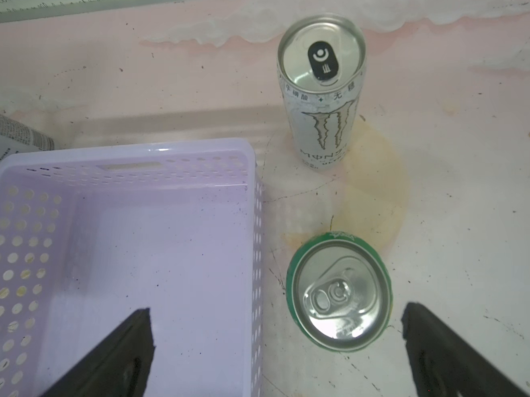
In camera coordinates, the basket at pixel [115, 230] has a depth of 0.310 metres.
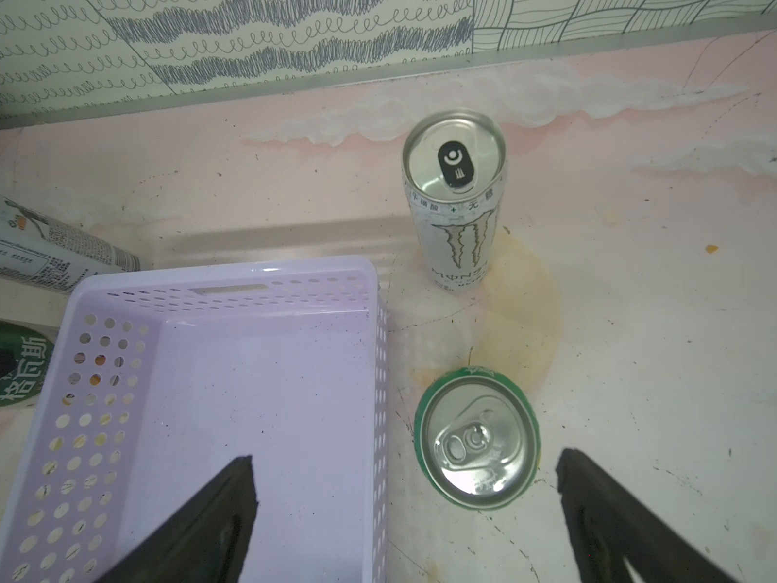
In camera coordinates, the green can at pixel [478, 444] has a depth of 0.157 metres.
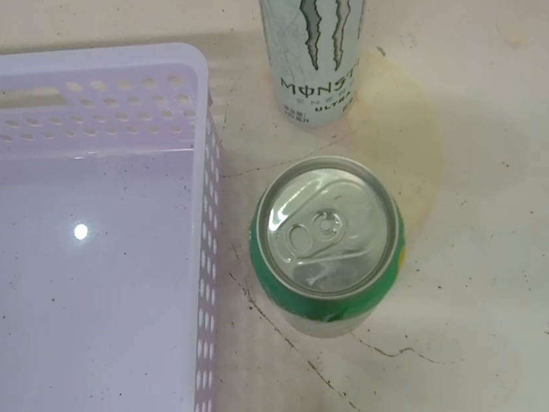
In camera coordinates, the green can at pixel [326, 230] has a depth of 0.172 metres.
